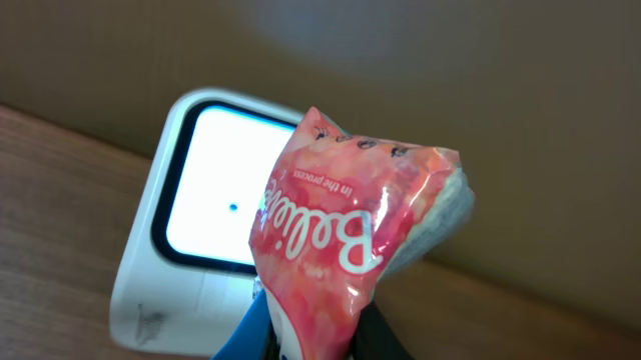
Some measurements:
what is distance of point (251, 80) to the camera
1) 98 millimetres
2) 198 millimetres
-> 2
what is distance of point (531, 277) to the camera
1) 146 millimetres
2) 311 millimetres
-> 2
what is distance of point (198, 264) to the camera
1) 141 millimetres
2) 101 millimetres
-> 1
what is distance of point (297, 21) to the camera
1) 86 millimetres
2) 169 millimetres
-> 2
